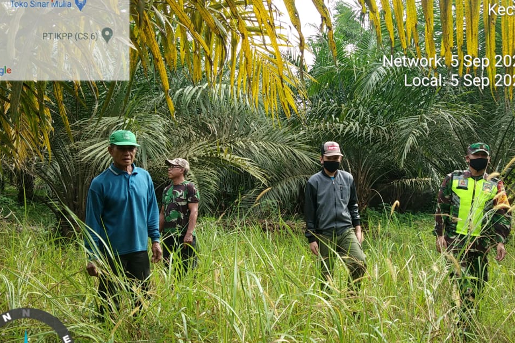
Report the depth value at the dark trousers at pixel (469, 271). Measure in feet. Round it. 17
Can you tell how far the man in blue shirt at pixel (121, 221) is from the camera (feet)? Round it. 16
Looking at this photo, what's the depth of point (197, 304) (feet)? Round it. 14
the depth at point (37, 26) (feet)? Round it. 11
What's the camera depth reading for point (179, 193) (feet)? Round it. 23
